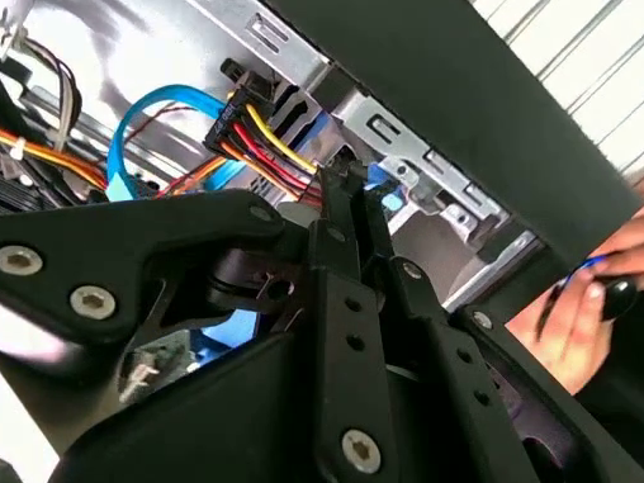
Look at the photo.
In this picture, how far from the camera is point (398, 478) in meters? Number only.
0.064

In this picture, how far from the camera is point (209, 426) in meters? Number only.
0.065

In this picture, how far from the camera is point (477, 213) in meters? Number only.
0.187

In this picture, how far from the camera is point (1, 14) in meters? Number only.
0.214

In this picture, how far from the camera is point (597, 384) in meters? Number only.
0.562

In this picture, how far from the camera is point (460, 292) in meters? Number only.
0.210

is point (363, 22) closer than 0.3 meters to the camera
Yes

